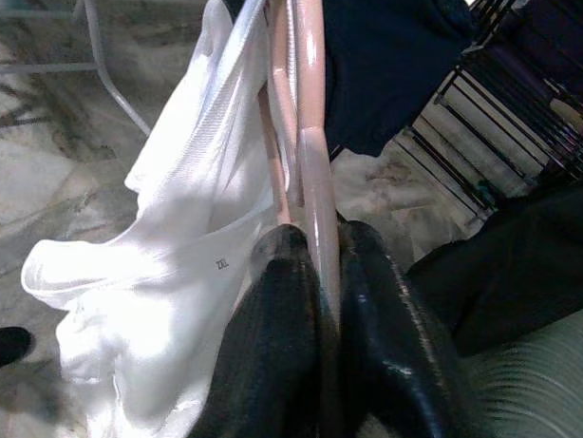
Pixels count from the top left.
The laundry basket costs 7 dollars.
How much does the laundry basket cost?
The laundry basket costs 7 dollars.
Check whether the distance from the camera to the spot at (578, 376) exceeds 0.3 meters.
yes
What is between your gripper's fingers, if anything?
A shiny pink bar, which looks like part of a clothes hanger, is between them.
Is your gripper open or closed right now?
Mostly closed, around something
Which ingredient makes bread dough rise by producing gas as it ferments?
Yeast
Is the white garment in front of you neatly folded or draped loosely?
The white garment is draped loosely.
